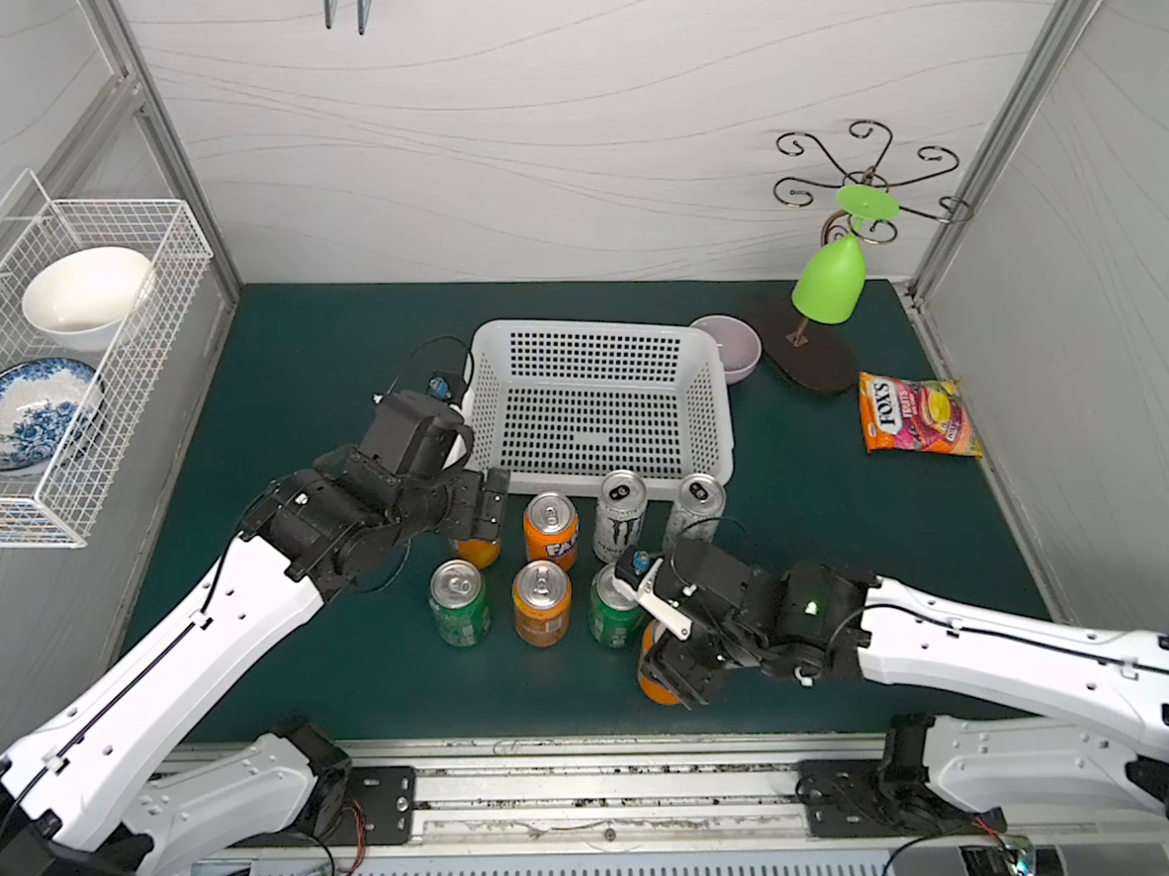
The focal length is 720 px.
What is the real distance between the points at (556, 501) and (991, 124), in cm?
83.3
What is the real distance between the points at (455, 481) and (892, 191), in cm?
66.5
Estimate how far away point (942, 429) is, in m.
1.030
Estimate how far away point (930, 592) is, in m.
0.535
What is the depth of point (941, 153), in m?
0.943
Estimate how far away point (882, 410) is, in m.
1.055
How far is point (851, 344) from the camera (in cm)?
116.1
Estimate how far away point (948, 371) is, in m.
1.206
